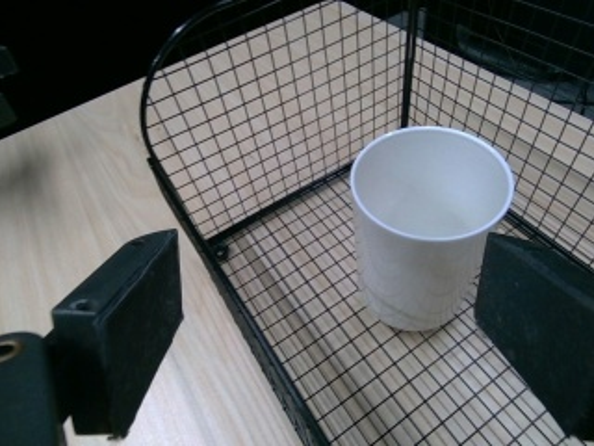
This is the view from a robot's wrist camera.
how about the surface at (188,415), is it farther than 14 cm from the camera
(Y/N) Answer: Y
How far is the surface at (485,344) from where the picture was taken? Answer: 24.6 cm
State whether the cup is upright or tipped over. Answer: upright
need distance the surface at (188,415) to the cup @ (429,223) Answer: 18.8 cm
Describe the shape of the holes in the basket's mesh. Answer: The holes in the mesh are small and roughly square.
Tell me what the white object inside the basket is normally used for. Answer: holding drinks
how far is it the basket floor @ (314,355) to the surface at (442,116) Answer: 25.8 cm
